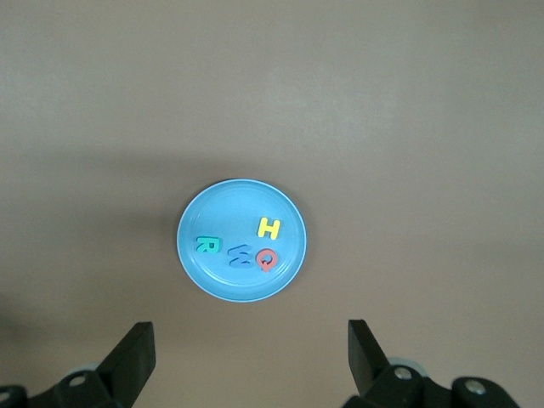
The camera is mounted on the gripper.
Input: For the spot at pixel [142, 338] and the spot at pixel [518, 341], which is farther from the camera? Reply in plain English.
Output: The spot at pixel [518, 341] is deeper.
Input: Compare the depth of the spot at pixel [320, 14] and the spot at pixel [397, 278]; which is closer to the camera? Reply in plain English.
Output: Should be the spot at pixel [320, 14].
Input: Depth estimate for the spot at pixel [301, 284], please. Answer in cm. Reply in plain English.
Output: It's about 54.6 centimetres away.
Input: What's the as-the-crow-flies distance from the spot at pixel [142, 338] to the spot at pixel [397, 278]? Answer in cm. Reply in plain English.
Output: Roughly 49.9 centimetres in a straight line.
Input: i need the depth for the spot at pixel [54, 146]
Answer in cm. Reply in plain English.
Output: Somewhere near 48.3 centimetres.
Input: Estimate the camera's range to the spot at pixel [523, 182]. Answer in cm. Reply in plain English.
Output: Approximately 52.7 centimetres.
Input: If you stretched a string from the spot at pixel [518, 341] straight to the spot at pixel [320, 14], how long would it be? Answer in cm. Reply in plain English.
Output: About 65.0 centimetres apart.
